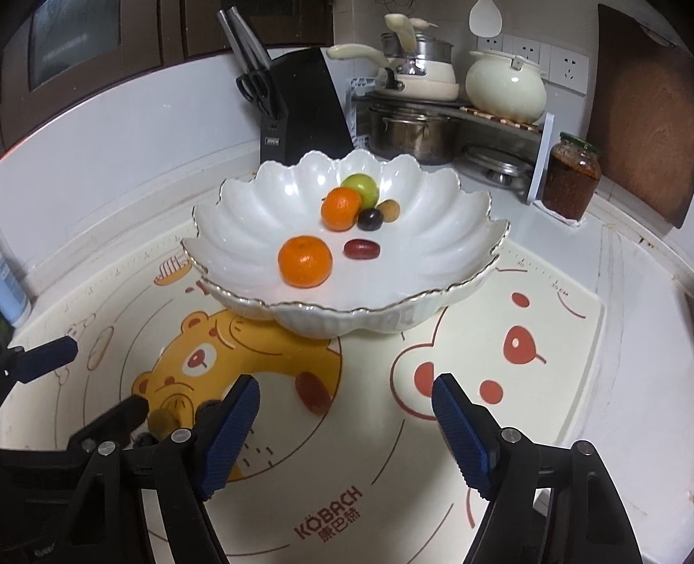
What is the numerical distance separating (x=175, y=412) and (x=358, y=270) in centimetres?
19.7

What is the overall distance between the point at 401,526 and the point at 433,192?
12.68 inches

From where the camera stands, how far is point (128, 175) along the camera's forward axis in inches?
13.56

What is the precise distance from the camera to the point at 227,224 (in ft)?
0.893

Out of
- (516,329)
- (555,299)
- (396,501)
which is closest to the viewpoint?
(396,501)

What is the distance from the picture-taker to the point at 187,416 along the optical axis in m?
0.162

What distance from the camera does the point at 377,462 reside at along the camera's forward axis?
14.4 centimetres

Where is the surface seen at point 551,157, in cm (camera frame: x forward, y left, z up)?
(35.6, -34.4, 21.8)

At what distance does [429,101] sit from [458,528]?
1.933ft

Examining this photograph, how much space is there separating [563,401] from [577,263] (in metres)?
0.233

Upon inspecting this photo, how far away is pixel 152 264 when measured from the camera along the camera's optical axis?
29.8 centimetres

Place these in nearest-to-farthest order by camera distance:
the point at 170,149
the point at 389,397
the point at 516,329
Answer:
the point at 389,397 → the point at 516,329 → the point at 170,149

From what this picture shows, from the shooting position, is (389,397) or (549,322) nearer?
(389,397)

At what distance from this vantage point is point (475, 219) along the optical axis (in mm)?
256

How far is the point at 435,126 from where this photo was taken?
1.525 feet

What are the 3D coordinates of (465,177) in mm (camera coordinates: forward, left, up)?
(490, -227, 205)

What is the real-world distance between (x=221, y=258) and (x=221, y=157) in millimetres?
323

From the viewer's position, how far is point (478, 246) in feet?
0.771

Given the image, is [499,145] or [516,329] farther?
[499,145]

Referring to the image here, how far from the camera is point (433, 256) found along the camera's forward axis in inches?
10.77

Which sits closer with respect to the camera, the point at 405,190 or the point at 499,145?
the point at 405,190

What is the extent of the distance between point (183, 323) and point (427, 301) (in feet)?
0.689

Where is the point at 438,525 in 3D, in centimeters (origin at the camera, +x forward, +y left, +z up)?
(11.0, -5.3, -13.6)
